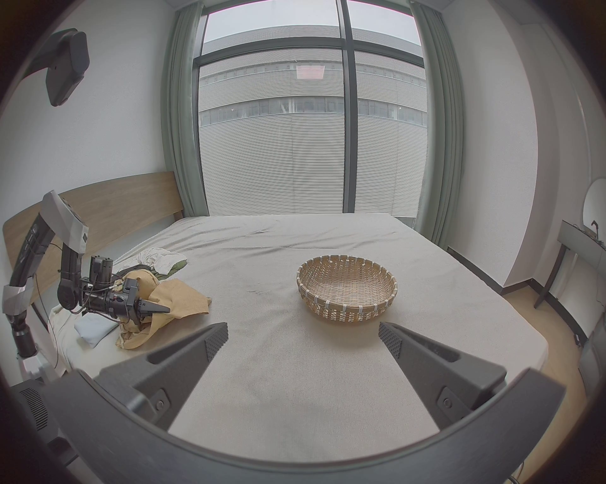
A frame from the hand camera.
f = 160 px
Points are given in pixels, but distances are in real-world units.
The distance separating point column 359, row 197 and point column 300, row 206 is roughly 54 cm.
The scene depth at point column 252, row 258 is 69 cm.
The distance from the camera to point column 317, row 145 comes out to 131 cm.
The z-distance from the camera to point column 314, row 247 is 78 cm.
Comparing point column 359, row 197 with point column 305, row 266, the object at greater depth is point column 359, row 197.
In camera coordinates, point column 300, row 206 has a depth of 151 cm.
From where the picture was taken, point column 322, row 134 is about 127 cm away.
